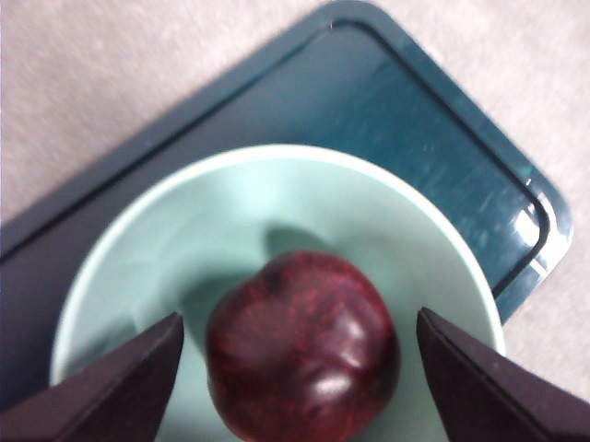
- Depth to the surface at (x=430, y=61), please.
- 205 mm
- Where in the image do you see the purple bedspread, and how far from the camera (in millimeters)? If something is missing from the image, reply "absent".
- absent
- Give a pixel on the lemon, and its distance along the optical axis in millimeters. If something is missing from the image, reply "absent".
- absent
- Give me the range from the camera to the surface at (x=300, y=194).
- 145 mm
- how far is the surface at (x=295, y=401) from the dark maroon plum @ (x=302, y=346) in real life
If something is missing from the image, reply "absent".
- 13 mm
